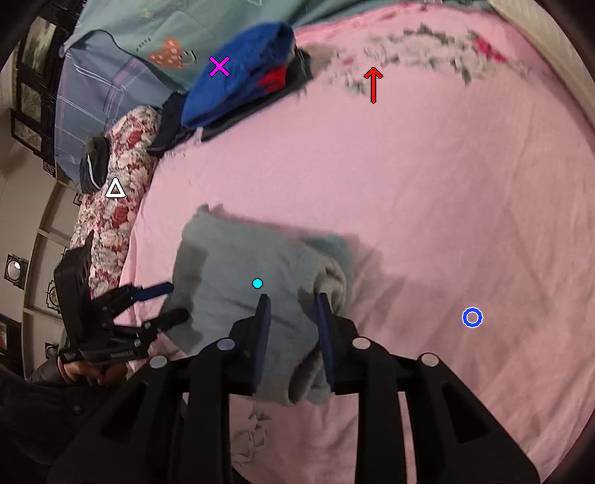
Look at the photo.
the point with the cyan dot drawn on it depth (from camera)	0.180 m
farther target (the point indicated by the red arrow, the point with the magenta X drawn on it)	the point with the magenta X drawn on it
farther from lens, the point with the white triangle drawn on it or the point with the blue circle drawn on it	the point with the white triangle drawn on it
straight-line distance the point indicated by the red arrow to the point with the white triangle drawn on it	0.751 m
